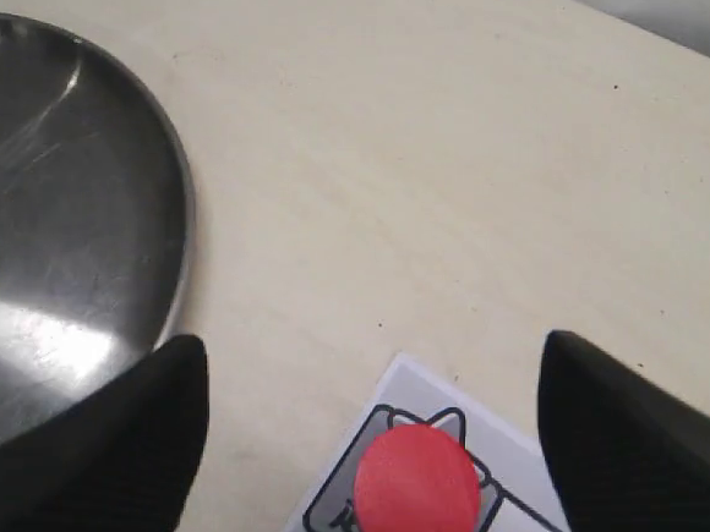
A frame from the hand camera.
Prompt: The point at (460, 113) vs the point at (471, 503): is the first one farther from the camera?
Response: Yes

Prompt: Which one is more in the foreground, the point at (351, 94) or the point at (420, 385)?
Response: The point at (420, 385)

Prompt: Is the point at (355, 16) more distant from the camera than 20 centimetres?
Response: Yes

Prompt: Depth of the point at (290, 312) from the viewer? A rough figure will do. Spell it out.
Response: Twenty-four centimetres

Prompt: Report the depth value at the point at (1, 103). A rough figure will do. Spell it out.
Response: Twenty-eight centimetres

